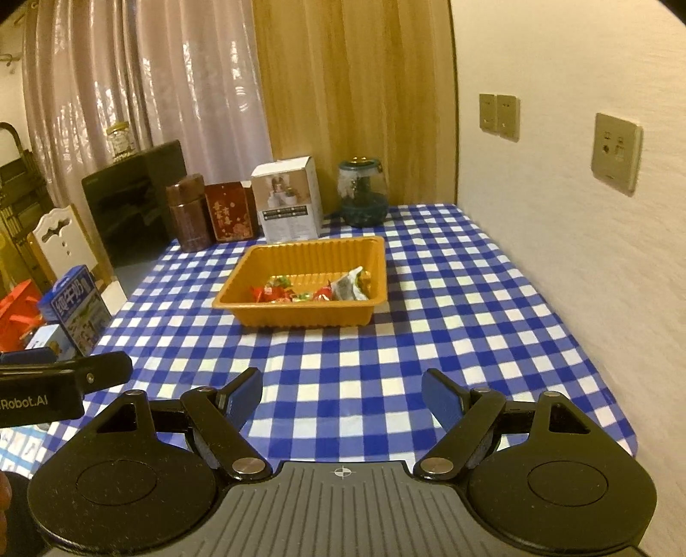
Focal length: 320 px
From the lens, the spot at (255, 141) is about 1.49 metres away.
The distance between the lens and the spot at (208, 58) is 1.20 metres.
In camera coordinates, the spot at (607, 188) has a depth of 0.29 metres.
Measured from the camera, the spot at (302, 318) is 0.49 metres away.
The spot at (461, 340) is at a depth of 0.44 metres.
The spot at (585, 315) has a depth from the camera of 0.38 metres.
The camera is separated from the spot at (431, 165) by 0.81 metres.
